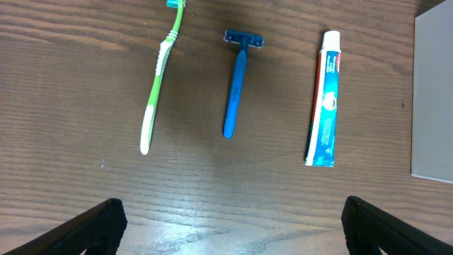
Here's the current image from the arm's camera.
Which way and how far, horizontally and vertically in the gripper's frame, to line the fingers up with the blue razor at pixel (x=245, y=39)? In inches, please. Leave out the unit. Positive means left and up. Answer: -0.7, 2.0
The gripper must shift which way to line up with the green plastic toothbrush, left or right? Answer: left
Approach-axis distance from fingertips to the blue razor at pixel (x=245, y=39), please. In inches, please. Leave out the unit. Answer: 7.4
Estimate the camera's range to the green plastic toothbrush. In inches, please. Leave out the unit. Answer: 9.0
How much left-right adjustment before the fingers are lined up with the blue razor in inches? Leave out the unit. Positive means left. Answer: -0.7
